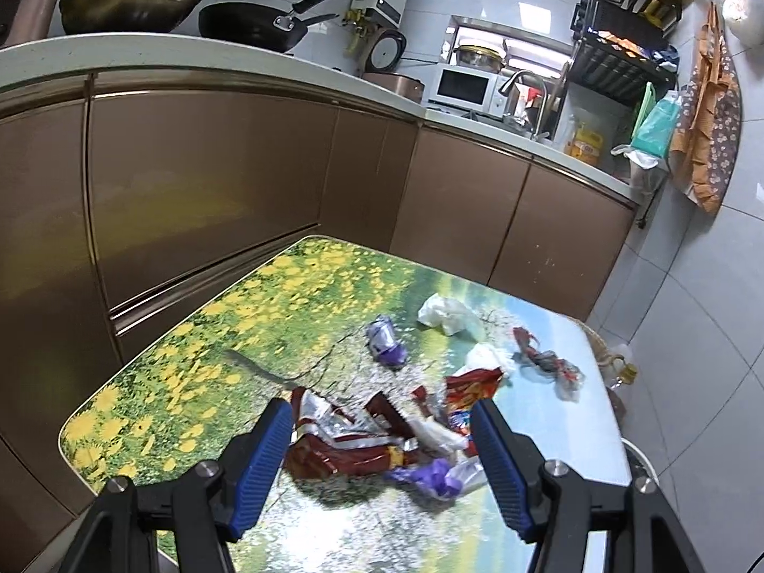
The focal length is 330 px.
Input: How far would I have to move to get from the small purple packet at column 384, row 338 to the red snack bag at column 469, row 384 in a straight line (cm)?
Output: Somewhere around 11 centimeters.
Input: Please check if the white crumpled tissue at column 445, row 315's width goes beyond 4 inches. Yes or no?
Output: No
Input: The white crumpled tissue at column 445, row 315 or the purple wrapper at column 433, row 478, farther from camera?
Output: The white crumpled tissue is farther.
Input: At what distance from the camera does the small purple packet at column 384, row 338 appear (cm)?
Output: It's about 38 centimeters away.
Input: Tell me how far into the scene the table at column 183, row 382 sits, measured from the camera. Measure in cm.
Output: Approximately 28 centimeters.
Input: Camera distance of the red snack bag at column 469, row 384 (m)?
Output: About 0.31 meters.
